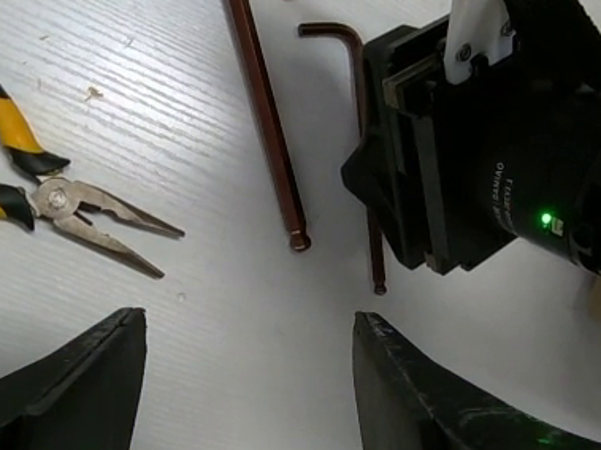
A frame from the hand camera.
(1) Distance of the longer rod near [246, 59] from camera < 10 cm?
Solution: nope
(2) Distance of the spot at pixel [83, 216] from camera < 50 cm?
Solution: yep
(3) Distance of the spot at pixel [511, 400] from camera < 91 cm?
Solution: yep
(4) Distance of the spot at pixel [465, 243] from camera < 30 cm?
Solution: yep
